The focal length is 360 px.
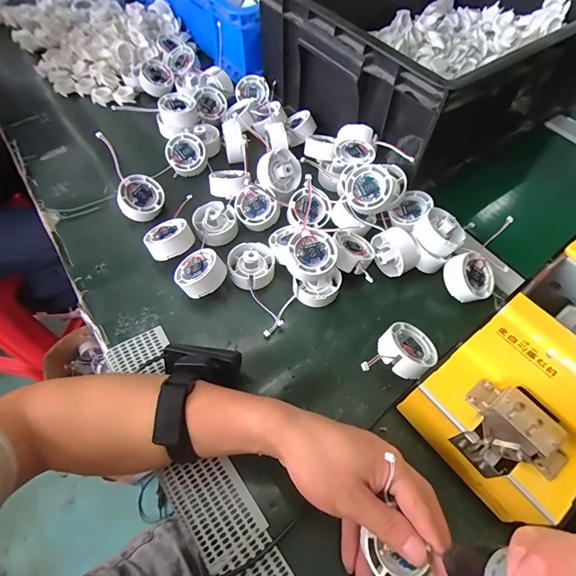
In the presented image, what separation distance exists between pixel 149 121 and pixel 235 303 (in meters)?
0.360

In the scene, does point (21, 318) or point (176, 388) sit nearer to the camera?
point (176, 388)

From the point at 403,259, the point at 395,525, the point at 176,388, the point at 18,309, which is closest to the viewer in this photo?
the point at 395,525

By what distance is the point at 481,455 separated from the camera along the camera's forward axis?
0.278 meters

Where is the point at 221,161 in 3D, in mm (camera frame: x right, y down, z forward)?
(-104, -200, 575)

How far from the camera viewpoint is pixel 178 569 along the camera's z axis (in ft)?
1.389

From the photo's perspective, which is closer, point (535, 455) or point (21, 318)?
point (535, 455)

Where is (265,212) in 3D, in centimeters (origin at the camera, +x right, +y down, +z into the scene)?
(-2.8, -9.5, 46.0)

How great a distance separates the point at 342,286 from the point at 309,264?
0.062 m

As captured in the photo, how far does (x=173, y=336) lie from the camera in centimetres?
40.1

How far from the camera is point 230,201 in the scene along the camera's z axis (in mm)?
490

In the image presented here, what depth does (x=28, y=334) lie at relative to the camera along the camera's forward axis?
0.939 metres

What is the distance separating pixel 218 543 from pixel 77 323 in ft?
2.965

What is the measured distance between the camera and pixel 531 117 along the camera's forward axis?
577 mm

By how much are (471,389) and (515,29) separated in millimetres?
653

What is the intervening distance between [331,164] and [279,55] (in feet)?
0.656

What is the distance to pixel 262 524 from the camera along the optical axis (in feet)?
1.000

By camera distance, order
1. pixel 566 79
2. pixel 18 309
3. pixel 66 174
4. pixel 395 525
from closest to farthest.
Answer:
1. pixel 395 525
2. pixel 566 79
3. pixel 66 174
4. pixel 18 309

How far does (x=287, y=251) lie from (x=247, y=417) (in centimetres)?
20.0

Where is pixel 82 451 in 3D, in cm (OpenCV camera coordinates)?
(-16.3, 13.0, 29.0)

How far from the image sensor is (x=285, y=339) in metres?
0.393

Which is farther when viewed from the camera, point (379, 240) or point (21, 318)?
point (21, 318)

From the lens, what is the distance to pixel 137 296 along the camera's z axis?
42.4cm
